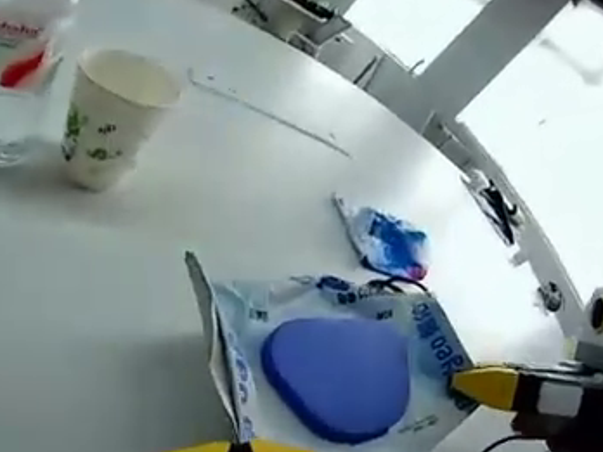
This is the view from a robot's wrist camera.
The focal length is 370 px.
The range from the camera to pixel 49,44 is 14.2cm.
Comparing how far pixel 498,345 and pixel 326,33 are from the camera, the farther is pixel 326,33.
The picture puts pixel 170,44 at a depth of 48.1cm.
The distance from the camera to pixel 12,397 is 11.0cm.
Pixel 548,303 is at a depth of 132.9cm.
